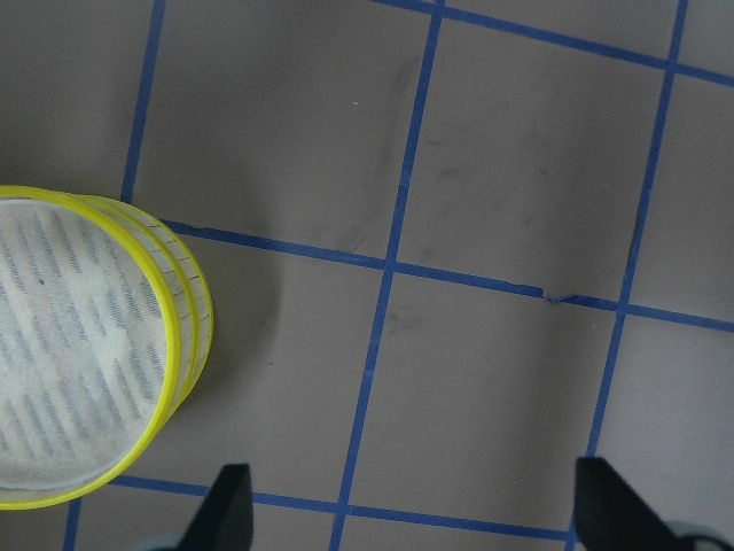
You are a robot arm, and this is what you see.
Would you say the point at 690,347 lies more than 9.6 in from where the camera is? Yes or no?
yes
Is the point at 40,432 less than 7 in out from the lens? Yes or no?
no
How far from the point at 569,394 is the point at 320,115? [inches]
14.2
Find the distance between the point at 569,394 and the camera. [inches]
20.7
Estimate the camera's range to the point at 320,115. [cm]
48.1
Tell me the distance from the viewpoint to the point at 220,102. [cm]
47.2
